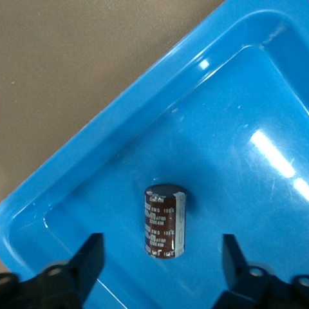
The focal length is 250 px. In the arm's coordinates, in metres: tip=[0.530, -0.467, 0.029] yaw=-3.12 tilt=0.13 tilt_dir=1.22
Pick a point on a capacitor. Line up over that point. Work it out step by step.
Capacitor: at (164, 221)
Where the gripper would land: (162, 250)
Gap right in the picture ≈ 0.001 m
Gap up in the picture ≈ 0.021 m
Picture right, in the arm's axes = (cos(yaw), sin(yaw)) = (cos(-3.12), sin(-3.12)) = (-1.000, -0.022)
Picture up, in the arm's axes = (-sin(yaw), cos(yaw)) = (0.022, -1.000)
Move = gap right × picture right + gap up × picture up = 0.001 × (-1.000, -0.022) + 0.021 × (0.022, -1.000) = (-0.001, -0.021) m
New position = tip + move = (0.530, -0.467) + (-0.001, -0.021) = (0.529, -0.488) m
Length of the move = √((-0.001)² + (-0.021)²) = 0.021 m
Lined up to begin with (within 0.02 m)? 0.021 ≥ 0.02, so no
